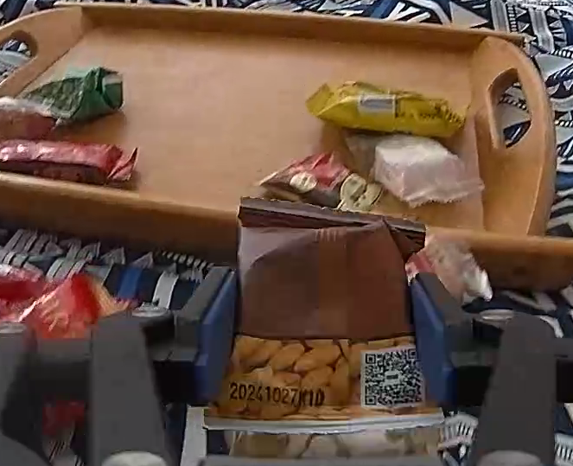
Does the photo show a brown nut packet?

yes

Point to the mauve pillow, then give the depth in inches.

mauve pillow not found

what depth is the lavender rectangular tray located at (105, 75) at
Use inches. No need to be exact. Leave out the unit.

lavender rectangular tray not visible

